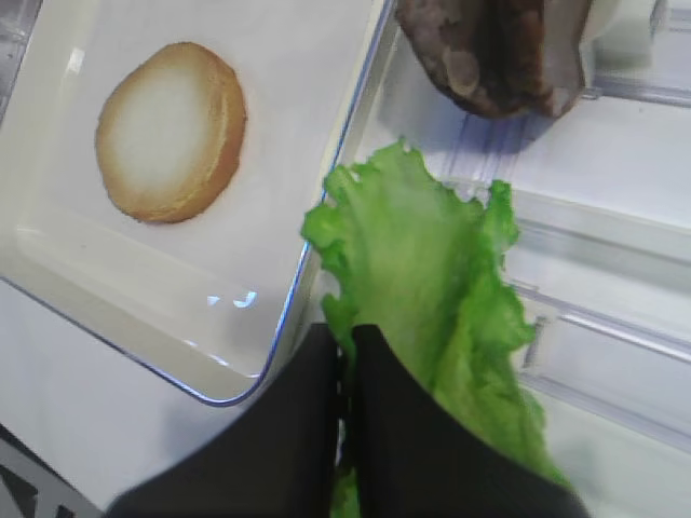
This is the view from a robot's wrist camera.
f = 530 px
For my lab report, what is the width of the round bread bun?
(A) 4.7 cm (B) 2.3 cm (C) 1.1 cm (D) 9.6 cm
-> D
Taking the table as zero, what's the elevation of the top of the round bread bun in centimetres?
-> 1.9 cm.
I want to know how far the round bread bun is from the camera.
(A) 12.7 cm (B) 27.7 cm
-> B
